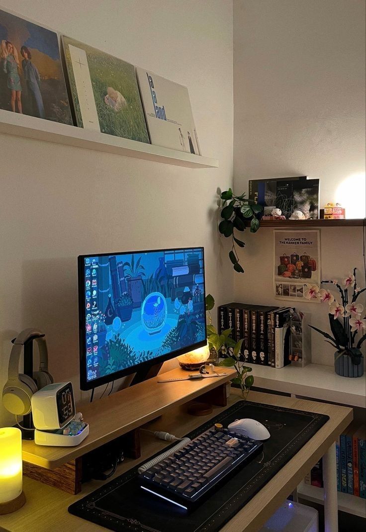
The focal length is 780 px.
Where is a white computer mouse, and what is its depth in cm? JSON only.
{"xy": [250, 428], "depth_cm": 211.7}
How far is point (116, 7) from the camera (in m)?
2.346
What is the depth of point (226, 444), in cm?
201.8
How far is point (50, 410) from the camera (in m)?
1.855
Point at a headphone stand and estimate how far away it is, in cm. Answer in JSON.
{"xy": [29, 372], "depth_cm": 196.4}
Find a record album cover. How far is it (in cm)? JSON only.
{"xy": [104, 91], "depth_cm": 220.7}
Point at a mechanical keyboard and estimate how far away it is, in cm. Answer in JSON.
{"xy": [199, 466], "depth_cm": 191.0}
